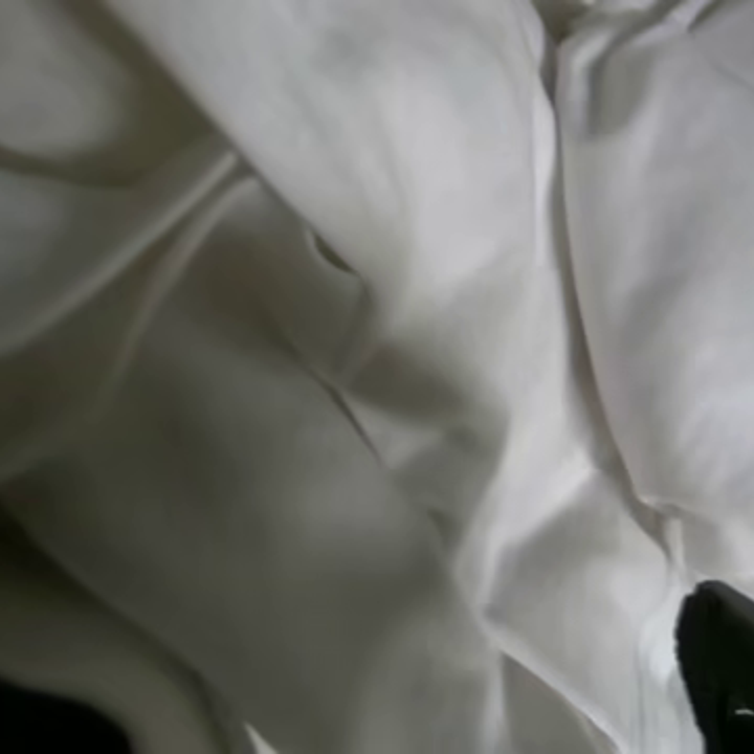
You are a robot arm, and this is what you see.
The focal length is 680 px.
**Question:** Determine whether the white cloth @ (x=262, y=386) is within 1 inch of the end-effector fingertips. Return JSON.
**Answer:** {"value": false}

